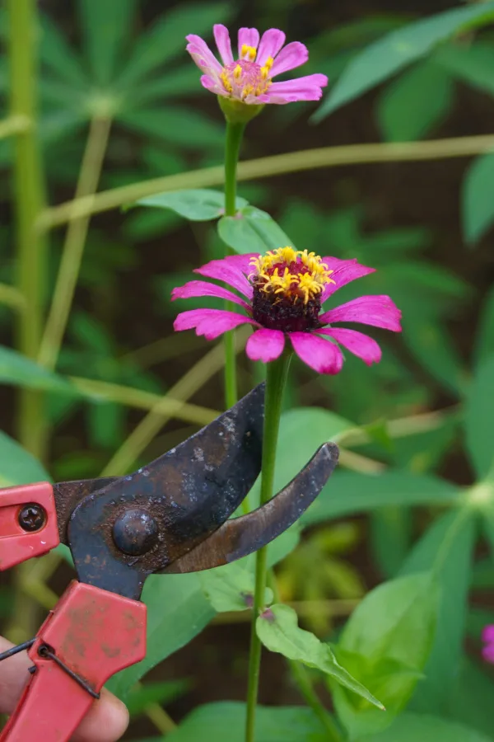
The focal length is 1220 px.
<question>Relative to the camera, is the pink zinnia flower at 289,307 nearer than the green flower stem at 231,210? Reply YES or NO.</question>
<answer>YES</answer>
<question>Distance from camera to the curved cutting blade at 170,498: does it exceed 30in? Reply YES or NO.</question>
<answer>NO</answer>
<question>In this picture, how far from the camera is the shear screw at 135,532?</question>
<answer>32.5cm</answer>
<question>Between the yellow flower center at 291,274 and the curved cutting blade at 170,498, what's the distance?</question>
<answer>6.9cm</answer>
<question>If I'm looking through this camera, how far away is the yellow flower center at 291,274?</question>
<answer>31.2cm</answer>
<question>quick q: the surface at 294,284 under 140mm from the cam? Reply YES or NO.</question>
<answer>NO</answer>
